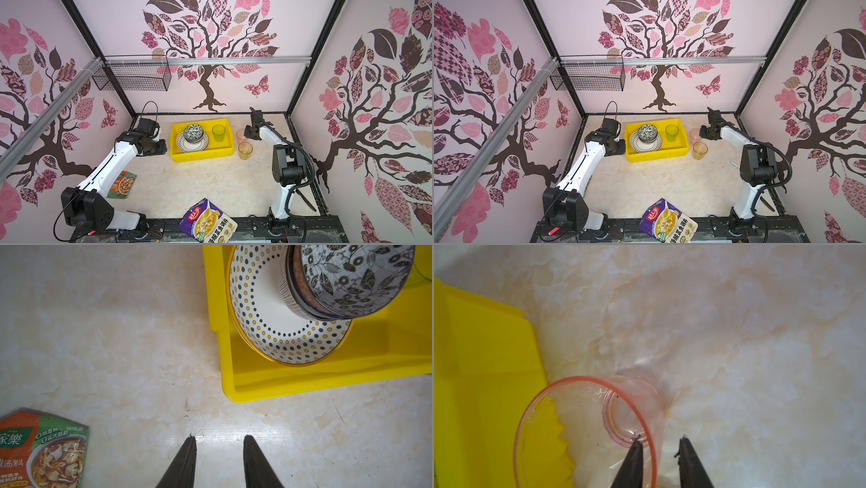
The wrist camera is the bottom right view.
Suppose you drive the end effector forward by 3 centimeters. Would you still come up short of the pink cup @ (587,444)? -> yes
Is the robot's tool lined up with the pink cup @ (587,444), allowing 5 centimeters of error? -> no
